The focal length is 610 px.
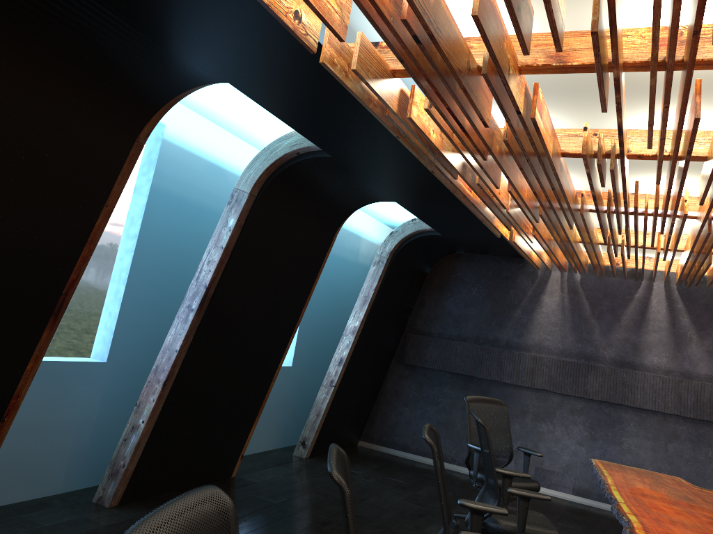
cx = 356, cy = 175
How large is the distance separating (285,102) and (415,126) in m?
0.90

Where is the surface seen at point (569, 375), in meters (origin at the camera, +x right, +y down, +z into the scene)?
(2.88, 2.72, 8.27)

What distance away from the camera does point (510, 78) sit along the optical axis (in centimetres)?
290

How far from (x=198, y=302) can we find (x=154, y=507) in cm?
173

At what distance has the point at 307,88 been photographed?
3.67 m

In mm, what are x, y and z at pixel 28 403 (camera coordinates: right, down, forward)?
(-2529, 1763, 4714)

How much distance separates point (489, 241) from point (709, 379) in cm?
320

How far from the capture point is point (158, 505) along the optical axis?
5.10m

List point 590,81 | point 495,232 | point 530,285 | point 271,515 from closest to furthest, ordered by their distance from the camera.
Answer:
1. point 590,81
2. point 271,515
3. point 495,232
4. point 530,285

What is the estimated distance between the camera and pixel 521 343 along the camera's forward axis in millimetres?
8651

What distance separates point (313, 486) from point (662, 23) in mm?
5620

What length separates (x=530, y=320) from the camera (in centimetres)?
869

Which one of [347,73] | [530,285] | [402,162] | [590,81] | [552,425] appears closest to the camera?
[347,73]

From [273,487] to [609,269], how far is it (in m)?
5.25

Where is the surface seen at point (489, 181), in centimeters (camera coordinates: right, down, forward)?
(104, 5, 474)

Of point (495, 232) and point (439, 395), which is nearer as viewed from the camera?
point (495, 232)

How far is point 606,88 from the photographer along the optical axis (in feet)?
9.29

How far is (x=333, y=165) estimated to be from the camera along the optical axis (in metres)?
5.36

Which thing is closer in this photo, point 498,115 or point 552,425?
point 498,115

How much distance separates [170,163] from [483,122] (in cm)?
363

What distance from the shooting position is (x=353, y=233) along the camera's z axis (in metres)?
9.83

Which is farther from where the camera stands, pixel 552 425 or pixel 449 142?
pixel 552 425

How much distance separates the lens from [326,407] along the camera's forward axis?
25.7 feet
